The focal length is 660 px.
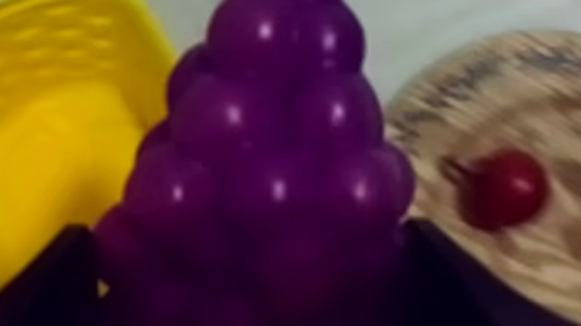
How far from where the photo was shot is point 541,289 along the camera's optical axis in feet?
1.389

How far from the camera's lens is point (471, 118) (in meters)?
0.446

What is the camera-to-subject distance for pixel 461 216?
0.435 metres

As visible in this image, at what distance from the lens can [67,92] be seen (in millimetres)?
445

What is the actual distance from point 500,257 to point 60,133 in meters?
0.316

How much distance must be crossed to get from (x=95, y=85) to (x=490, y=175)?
274 millimetres

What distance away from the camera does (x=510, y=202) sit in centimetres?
39.6

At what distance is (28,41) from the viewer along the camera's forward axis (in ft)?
1.269

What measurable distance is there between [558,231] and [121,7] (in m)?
0.324

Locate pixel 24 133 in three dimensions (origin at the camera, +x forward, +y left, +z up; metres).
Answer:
(0.439, 0.188, 0.019)

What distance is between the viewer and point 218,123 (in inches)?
4.53

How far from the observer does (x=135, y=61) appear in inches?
15.79

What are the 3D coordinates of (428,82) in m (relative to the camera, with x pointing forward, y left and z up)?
(0.447, -0.096, 0.055)

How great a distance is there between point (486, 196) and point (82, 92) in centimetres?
28.4

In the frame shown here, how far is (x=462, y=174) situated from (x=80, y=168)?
26.2cm

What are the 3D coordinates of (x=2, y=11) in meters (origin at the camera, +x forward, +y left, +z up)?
(0.352, 0.168, 0.088)

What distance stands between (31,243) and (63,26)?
0.491 ft

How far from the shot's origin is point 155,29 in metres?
0.340
